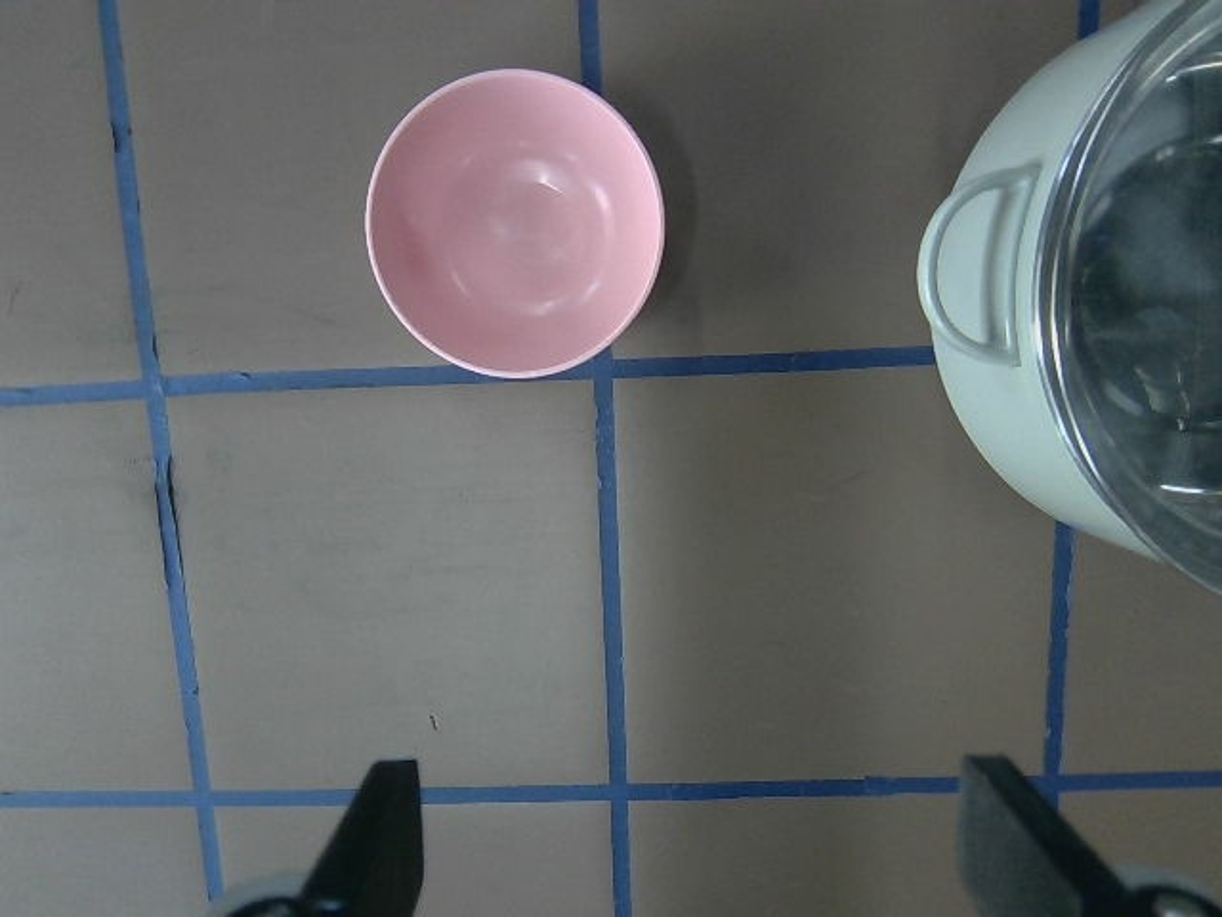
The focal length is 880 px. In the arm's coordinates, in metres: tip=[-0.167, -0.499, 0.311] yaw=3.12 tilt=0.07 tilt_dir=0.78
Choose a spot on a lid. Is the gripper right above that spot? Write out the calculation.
Lid: pixel (1131, 268)
Spot straight below the gripper: (666, 481)
Error right in the picture ≈ 0.216 m
Error up in the picture ≈ 0.106 m
Picture right, in the arm's axes = (cos(yaw), sin(yaw)) = (cos(3.12), sin(3.12)) = (-1.000, 0.022)
Picture up, in the arm's axes = (-sin(yaw), cos(yaw)) = (-0.022, -1.000)
Move = error right × picture right + error up × picture up = 0.216 × (-1.000, 0.022) + 0.106 × (-0.022, -1.000) = (-0.218, -0.101) m
Goal = tip + move = (-0.167, -0.499) + (-0.218, -0.101) = (-0.385, -0.600) m
Distance to move = √((-0.218)² + (-0.101)²) = 0.240 m
Lined up (within 0.02 m)? 0.240 ≥ 0.02, so no
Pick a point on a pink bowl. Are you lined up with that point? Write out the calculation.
Pink bowl: pixel (516, 201)
Spot straight below the gripper: (666, 481)
Error right in the picture ≈ -0.073 m
Error up in the picture ≈ 0.143 m
Picture right, in the arm's axes = (cos(yaw), sin(yaw)) = (cos(3.12), sin(3.12)) = (-1.000, 0.022)
Picture up, in the arm's axes = (-sin(yaw), cos(yaw)) = (-0.022, -1.000)
Move = error right × picture right + error up × picture up = -0.073 × (-1.000, 0.022) + 0.143 × (-0.022, -1.000) = (0.070, -0.145) m
Goal = tip + move = (-0.167, -0.499) + (0.070, -0.145) = (-0.097, -0.644) m
Distance to move = √(0.070² + (-0.145)²) = 0.161 m
Lined up (within 0.02 m)? 0.161 ≥ 0.02, so no
